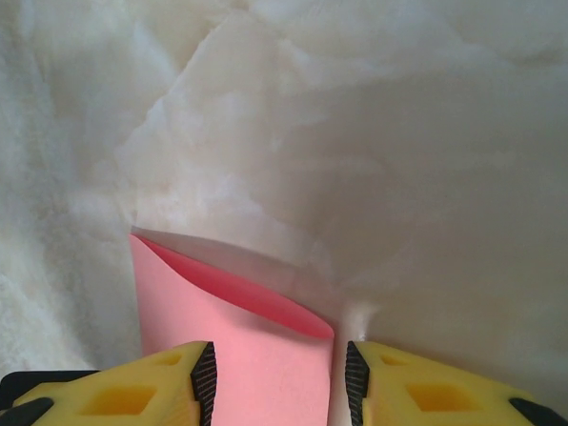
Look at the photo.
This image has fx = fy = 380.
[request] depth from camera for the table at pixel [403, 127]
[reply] 0.078 meters
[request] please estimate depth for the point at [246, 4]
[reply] 0.094 meters
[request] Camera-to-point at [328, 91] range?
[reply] 0.086 meters
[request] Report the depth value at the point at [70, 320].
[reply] 0.212 meters
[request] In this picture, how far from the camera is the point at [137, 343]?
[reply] 0.168 meters
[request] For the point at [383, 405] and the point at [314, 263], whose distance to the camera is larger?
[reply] the point at [314, 263]
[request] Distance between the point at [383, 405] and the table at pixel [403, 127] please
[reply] 0.053 meters
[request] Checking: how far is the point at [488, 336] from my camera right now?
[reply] 0.076 meters
